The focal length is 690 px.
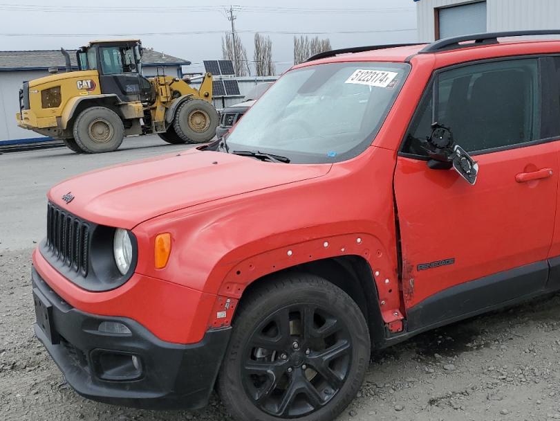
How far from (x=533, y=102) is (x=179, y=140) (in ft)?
62.8

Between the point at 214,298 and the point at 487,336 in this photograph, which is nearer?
the point at 214,298

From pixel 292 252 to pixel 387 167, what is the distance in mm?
682

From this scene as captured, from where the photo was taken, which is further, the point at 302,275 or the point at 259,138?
the point at 259,138

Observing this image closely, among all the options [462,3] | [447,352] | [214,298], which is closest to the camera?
[214,298]

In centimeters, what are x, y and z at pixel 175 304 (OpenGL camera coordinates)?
(-43, -39, -287)

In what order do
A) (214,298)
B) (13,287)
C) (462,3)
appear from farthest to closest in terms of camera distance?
1. (462,3)
2. (13,287)
3. (214,298)

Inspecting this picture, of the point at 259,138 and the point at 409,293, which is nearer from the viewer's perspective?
the point at 409,293

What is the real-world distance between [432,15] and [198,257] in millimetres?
21811

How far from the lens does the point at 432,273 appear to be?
3475 millimetres

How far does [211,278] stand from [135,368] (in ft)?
1.77

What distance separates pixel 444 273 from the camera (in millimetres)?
3521

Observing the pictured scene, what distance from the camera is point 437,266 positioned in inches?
137

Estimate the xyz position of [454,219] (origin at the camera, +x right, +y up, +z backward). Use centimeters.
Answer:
(90, -5, -349)

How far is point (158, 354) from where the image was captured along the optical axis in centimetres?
289

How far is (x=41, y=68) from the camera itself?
1179 inches

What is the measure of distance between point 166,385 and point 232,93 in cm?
2851

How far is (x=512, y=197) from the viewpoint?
3.67 metres

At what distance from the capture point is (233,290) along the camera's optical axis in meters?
2.94

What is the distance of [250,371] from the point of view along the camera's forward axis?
3079 millimetres

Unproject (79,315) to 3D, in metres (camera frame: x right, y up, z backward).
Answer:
(-0.86, -0.46, -3.04)

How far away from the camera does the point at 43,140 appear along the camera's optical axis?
30305 mm

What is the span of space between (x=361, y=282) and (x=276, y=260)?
1.85 feet
